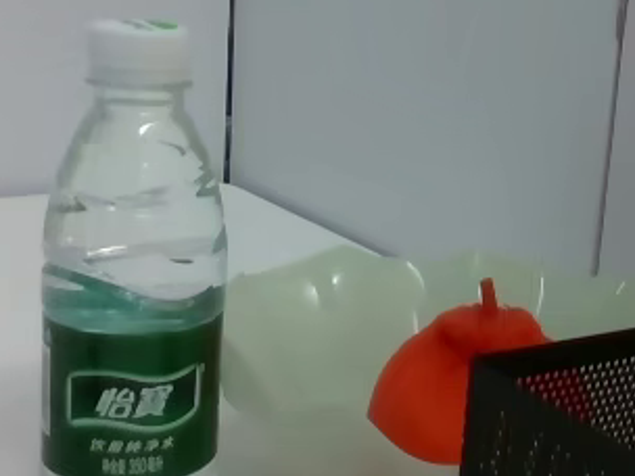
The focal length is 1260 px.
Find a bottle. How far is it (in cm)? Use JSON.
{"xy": [132, 303], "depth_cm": 40.6}
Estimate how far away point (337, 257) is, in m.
0.592
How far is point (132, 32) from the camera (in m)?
0.399
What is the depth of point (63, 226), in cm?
40.7
